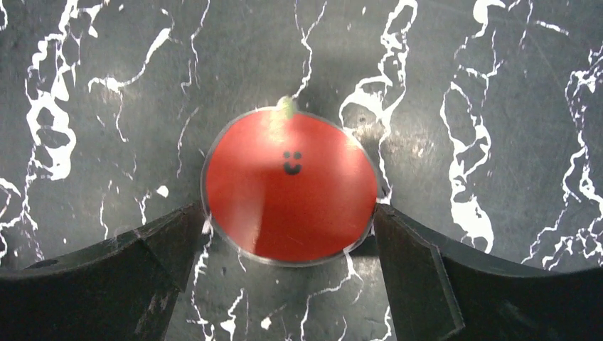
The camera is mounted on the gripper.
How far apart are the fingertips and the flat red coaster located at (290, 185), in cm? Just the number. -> 1.3
